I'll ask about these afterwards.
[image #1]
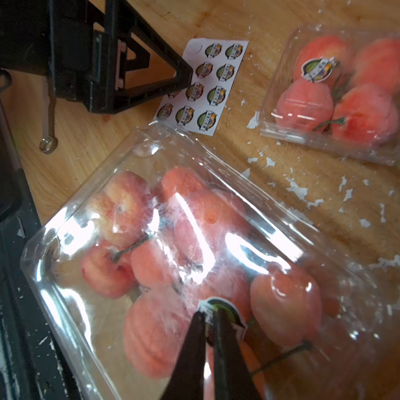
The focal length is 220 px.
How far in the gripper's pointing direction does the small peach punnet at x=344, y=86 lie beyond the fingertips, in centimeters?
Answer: roughly 11.8 centimetres
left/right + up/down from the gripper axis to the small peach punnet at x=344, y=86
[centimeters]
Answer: right: 9.6 centimetres; up: 8.1 centimetres
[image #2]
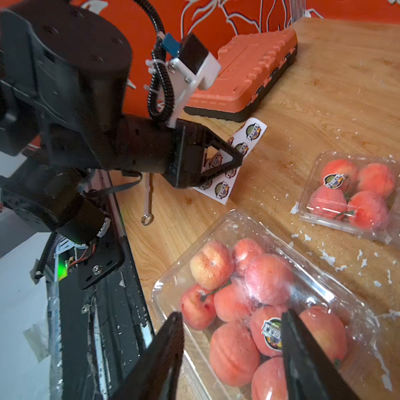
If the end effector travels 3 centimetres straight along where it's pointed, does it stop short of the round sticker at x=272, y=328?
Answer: yes
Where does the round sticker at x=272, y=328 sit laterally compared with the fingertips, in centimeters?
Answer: right: 2.9 centimetres
